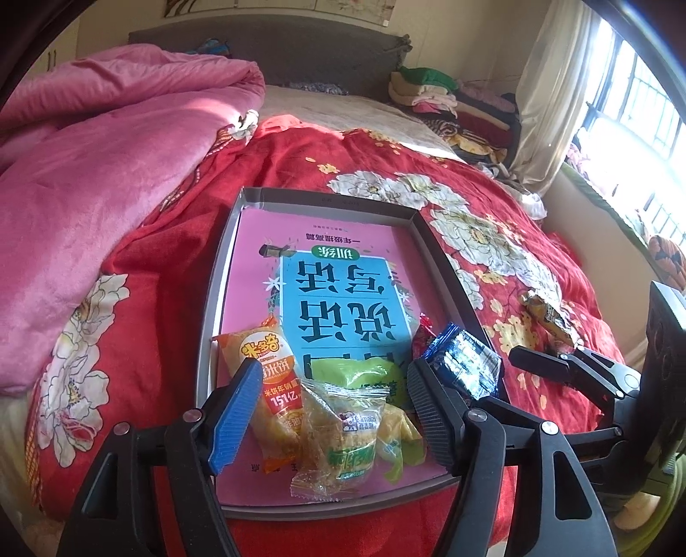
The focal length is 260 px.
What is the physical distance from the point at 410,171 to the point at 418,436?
532mm

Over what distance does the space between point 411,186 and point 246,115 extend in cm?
40.8

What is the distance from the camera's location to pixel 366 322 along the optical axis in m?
0.228

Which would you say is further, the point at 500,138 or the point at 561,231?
the point at 500,138

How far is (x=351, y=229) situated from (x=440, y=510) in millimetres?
296

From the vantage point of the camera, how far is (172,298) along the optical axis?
0.675 ft

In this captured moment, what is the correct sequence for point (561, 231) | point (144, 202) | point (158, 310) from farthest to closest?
1. point (561, 231)
2. point (144, 202)
3. point (158, 310)

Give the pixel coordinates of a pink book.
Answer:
(257, 240)

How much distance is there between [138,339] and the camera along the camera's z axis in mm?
172

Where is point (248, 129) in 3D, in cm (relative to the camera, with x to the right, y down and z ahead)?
(-18.5, -34.1, 45.1)

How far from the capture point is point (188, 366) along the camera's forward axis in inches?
6.68

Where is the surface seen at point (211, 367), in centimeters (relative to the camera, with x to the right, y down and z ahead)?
(-8.6, 5.1, 16.2)

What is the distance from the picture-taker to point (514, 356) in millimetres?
174

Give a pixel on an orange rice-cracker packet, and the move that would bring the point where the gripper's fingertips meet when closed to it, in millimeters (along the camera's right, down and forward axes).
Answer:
(275, 373), offset (-39, 15, 27)

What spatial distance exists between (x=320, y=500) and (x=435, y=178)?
0.601m

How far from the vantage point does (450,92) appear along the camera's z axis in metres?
1.261

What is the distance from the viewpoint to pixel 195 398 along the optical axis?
128mm

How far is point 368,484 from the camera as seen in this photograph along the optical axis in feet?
0.462

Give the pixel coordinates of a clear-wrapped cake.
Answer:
(343, 446)

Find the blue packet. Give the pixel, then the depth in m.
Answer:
(465, 364), 0.166 m

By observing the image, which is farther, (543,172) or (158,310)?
(543,172)

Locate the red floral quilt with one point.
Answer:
[386, 163]

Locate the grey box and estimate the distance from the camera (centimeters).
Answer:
[212,296], 18.2 centimeters
